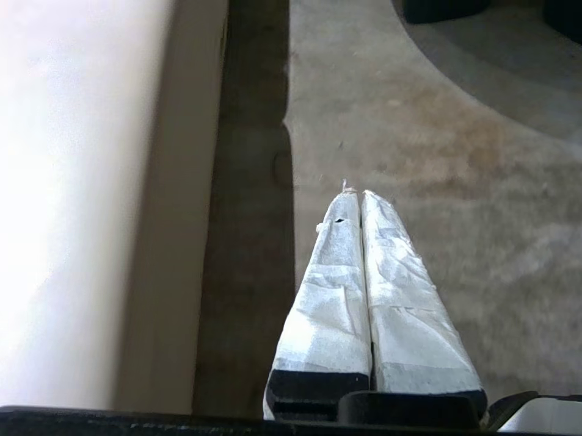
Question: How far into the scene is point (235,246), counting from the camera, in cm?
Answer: I'd estimate 75.3 centimeters.

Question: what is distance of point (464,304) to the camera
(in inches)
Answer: Close to 26.8 inches.

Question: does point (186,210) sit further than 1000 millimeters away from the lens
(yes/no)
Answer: No.

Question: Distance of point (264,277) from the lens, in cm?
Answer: About 72.3 centimeters from the camera.

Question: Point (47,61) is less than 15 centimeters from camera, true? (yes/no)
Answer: No.

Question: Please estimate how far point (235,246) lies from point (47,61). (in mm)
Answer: Close to 444 millimeters.

